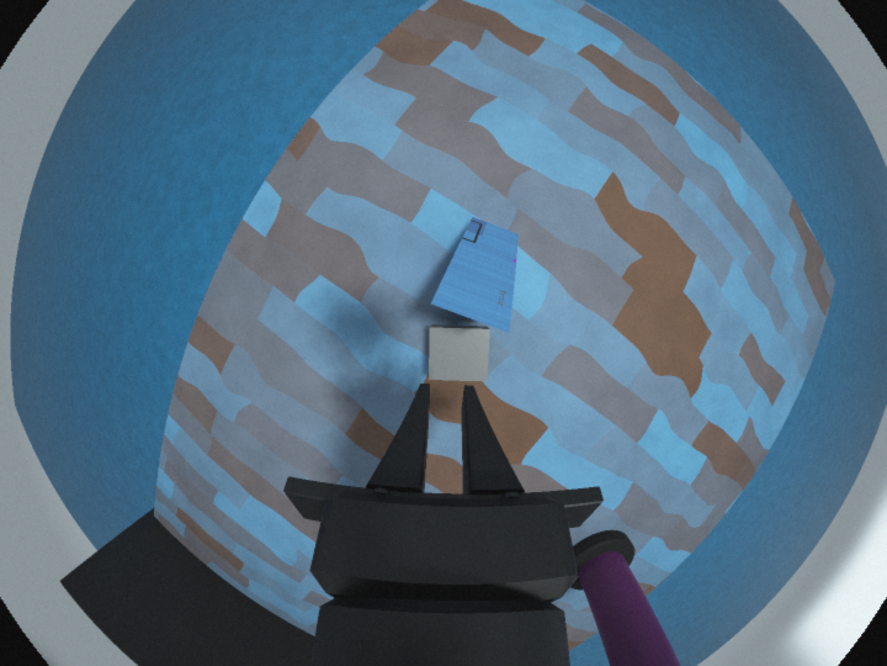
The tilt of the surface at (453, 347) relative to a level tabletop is 0 deg.
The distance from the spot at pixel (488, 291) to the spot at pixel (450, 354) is 0.079 metres.
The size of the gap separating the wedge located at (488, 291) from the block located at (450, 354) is 0.007 metres.
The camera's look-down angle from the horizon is 83 deg.
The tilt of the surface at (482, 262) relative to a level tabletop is 56 deg.
